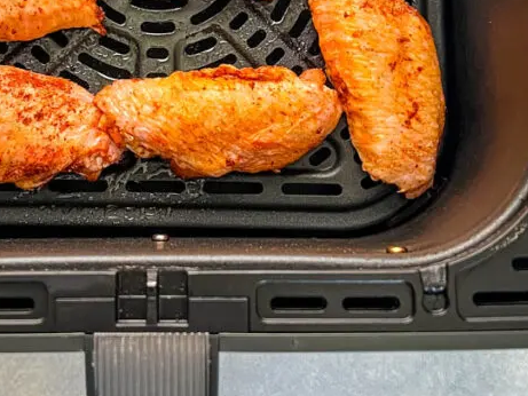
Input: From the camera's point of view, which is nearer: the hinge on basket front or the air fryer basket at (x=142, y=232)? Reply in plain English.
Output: The hinge on basket front is closer to the camera.
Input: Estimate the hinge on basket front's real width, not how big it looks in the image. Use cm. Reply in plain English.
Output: 2.1 centimetres
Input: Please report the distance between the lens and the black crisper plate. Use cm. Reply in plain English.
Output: 55.6 centimetres, roughly.
